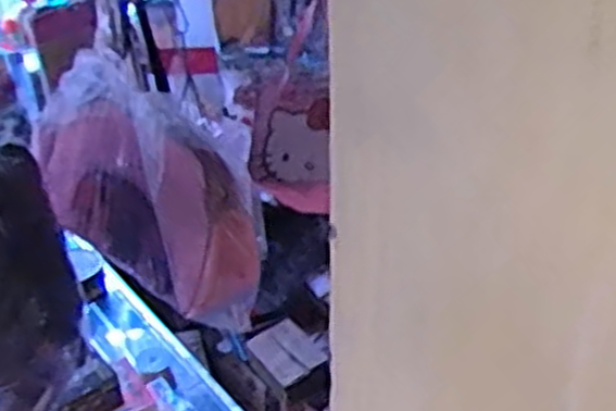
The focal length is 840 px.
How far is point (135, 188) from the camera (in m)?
1.30
